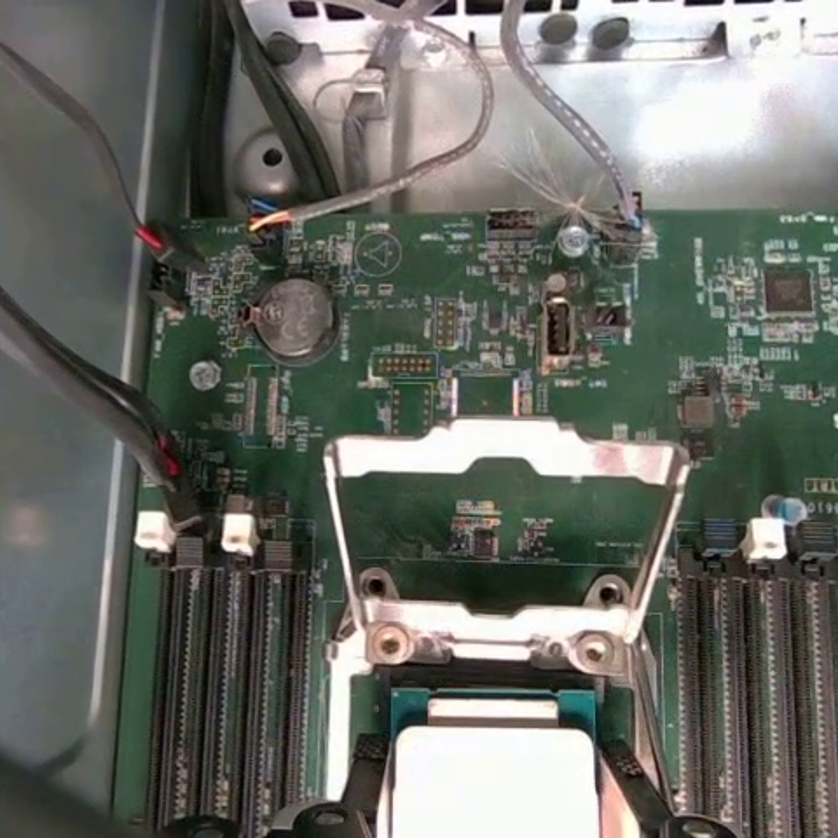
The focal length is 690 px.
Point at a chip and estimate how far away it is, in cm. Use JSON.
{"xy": [789, 295], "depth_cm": 16.8}
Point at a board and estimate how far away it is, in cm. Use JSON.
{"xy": [723, 344], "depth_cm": 16.9}
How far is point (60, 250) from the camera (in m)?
0.15
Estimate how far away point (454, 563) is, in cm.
16.7
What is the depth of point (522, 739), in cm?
14.4
